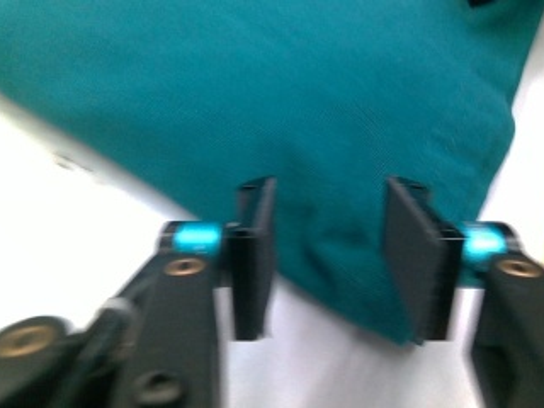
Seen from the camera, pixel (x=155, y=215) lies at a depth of 5.8 in.
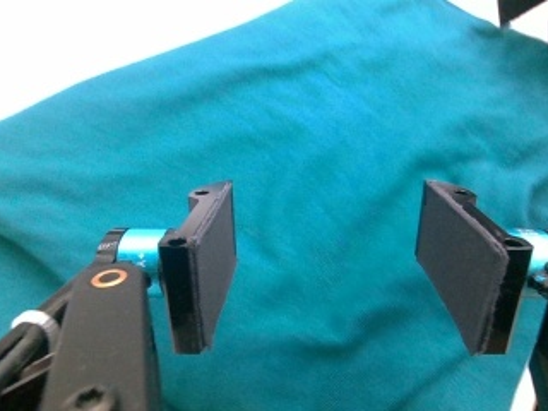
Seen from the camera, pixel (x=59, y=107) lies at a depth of 7.9 in.
